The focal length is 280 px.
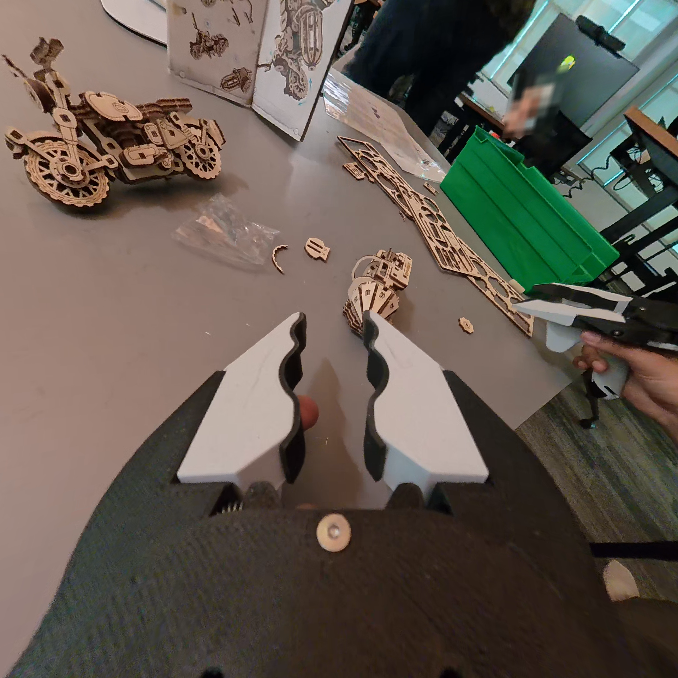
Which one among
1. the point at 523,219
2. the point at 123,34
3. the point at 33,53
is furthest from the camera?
the point at 523,219

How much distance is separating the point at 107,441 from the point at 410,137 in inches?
30.20

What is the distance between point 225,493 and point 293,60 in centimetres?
39.8

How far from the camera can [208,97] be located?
30.6cm

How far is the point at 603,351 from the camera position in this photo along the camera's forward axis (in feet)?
1.025

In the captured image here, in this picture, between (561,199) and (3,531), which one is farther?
(561,199)

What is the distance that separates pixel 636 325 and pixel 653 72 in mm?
7585

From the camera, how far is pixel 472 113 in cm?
232.5

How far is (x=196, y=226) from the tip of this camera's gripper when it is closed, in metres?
0.126

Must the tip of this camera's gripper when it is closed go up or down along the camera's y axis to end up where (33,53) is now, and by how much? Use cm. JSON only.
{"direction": "up", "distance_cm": 12.1}

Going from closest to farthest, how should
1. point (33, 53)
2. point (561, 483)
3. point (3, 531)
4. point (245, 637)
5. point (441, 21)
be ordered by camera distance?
point (245, 637) < point (3, 531) < point (33, 53) < point (441, 21) < point (561, 483)

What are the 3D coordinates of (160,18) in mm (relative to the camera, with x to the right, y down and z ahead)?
(-212, -380, 337)

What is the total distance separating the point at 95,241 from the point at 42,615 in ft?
0.550

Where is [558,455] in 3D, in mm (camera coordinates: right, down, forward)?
(1185, 628, 1536)

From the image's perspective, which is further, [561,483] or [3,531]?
[561,483]

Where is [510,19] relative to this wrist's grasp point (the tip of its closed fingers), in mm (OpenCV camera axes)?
(539, -986, 739)

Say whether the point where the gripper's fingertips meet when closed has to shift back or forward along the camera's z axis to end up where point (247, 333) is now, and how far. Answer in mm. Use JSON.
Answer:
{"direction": "forward", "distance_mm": 28}

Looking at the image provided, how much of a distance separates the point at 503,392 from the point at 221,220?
298 millimetres

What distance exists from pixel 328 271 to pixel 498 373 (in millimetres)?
208

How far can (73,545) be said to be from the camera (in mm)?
101

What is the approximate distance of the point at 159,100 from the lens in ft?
0.616

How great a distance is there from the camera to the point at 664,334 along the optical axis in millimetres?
271

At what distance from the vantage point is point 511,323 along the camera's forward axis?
0.381 meters

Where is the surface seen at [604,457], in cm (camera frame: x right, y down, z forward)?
(164.7, 73.5, 176.6)

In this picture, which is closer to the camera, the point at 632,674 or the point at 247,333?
the point at 632,674

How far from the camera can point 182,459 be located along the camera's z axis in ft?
0.217

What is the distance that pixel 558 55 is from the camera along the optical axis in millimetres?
4373
